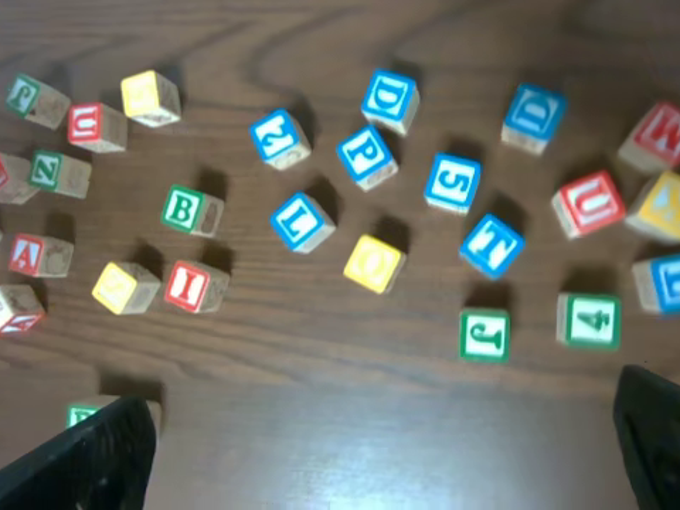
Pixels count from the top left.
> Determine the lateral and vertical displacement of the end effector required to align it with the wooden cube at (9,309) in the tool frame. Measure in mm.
Left 288 millimeters, down 120 millimeters.
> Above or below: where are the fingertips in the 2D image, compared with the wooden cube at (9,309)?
Below.
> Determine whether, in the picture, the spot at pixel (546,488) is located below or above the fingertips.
Below.
